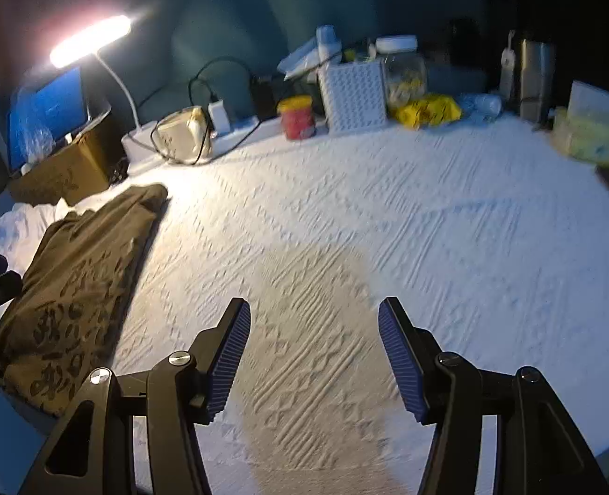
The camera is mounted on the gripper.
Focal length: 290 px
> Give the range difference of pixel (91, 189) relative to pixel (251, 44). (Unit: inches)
3.0 in more distance.
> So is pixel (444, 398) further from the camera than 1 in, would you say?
yes
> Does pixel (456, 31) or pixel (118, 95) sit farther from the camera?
It's pixel (118, 95).
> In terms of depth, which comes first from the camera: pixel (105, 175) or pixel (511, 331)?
I'd say pixel (511, 331).
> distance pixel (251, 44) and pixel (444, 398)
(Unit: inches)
Just about 20.7 in.
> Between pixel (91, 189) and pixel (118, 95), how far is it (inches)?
It's about 8.0 in.
